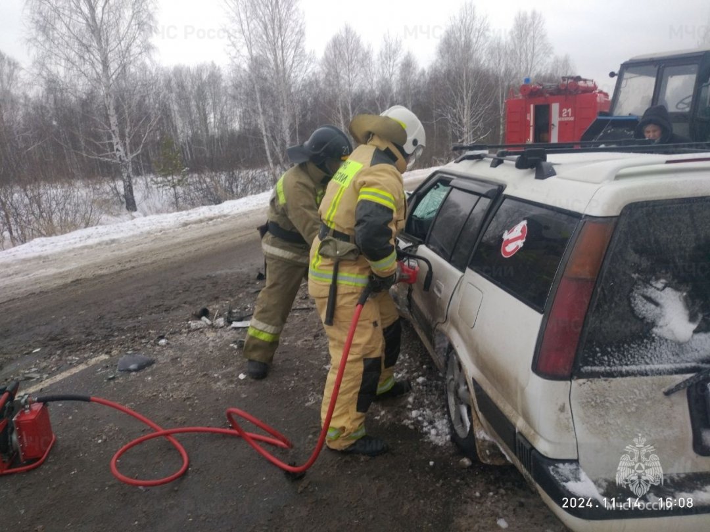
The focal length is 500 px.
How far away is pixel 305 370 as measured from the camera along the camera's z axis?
3984 mm

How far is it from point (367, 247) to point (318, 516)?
1.36m

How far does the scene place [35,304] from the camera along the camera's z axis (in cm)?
596

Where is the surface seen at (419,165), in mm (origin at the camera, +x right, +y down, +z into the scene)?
(3914, -6122, 30562)

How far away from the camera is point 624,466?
1710 millimetres

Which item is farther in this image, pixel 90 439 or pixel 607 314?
pixel 90 439

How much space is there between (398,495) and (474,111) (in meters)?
32.2

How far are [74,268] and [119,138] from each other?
14149 millimetres

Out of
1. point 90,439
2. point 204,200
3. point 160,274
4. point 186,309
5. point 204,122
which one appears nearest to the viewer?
point 90,439

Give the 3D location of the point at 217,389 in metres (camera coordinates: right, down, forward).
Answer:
(-1.04, 0.93, 3.77)

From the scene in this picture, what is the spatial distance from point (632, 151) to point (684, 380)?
4.86 ft

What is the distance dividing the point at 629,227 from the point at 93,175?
3047 cm

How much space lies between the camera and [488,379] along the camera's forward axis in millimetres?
2170

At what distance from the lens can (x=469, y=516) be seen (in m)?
2.34

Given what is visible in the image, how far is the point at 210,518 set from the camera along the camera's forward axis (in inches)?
97.7

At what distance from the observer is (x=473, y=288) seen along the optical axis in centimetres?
249

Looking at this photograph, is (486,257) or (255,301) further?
(255,301)

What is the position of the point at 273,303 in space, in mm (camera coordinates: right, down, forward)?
(-643, 292, 3932)

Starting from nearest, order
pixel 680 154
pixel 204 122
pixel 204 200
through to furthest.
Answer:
pixel 680 154
pixel 204 200
pixel 204 122

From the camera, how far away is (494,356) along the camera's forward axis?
2092 millimetres

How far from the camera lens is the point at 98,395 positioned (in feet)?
12.5

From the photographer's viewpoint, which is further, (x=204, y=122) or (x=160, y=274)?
(x=204, y=122)

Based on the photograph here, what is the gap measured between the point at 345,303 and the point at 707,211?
1.74m
